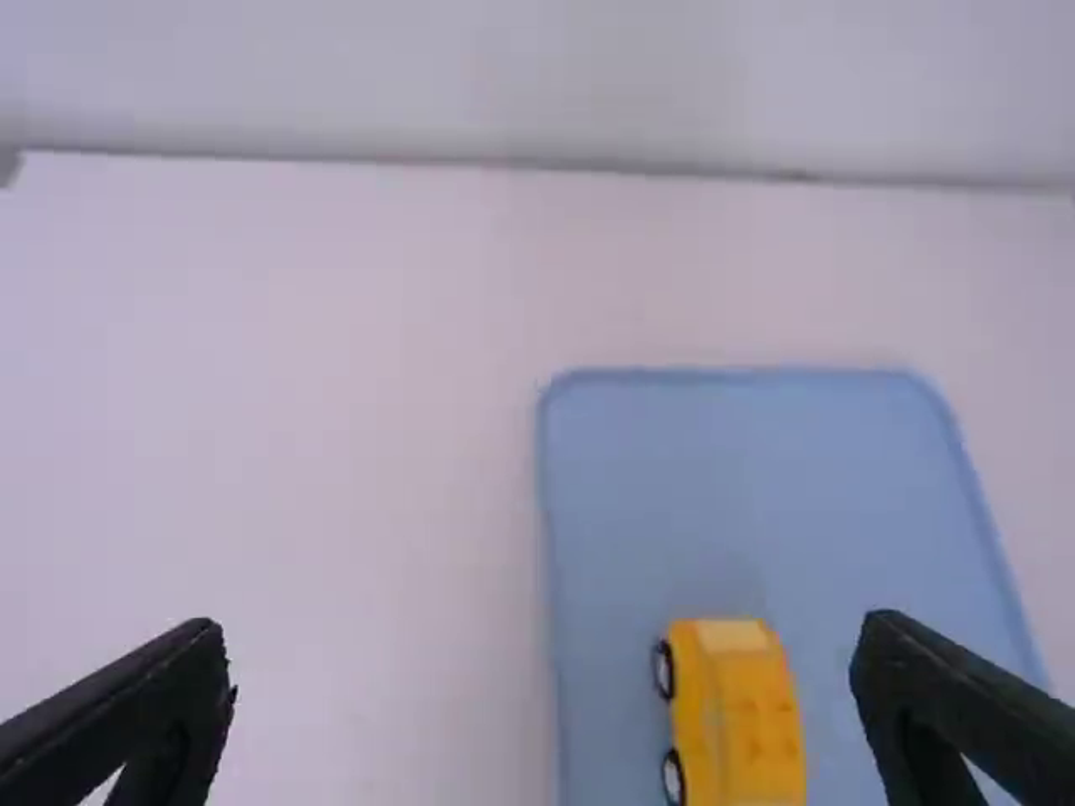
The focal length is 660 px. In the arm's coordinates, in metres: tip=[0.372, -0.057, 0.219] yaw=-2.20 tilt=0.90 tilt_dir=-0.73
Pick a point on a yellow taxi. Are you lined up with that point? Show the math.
Yellow taxi: pixel (748, 724)
Going straight down, the gripper lands at: (478, 699)
Error right in the picture ~ 0.106 m
Error up in the picture ~ -0.012 m
Picture right, in the arm's axes = (cos(yaw), sin(yaw)) = (cos(-2.20), sin(-2.20)) = (-0.589, -0.808)
Picture up, in the arm's axes = (-sin(yaw), cos(yaw)) = (0.808, -0.589)
Move = error right * picture right + error up * picture up = 0.106 * (-0.589, -0.808) + (-0.012) * (0.808, -0.589) = (-0.072, -0.079) m
Target = tip + move = (0.372, -0.057) + (-0.072, -0.079) = (0.300, -0.136) m
Length of the move = sqrt((-0.072)**2 + (-0.079)**2) = 0.107 m
Lined up (within 0.02 m)? 0.107 >= 0.02, so no
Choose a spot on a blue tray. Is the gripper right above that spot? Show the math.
Blue tray: pixel (723, 487)
Going straight down, the gripper lands at: (478, 699)
Error right in the picture ~ 0.139 m
Error up in the picture ~ 0.115 m
Picture right, in the arm's axes = (cos(yaw), sin(yaw)) = (cos(-2.20), sin(-2.20)) = (-0.589, -0.808)
Picture up, in the arm's axes = (-sin(yaw), cos(yaw)) = (0.808, -0.589)
Move = error right * picture right + error up * picture up = 0.139 * (-0.589, -0.808) + 0.115 * (0.808, -0.589) = (0.011, -0.180) m
Target = tip + move = (0.372, -0.057) + (0.011, -0.180) = (0.383, -0.237) m
Length of the move = sqrt(0.011**2 + (-0.180)**2) = 0.180 m
Lined up (within 0.02 m)? 0.180 >= 0.02, so no
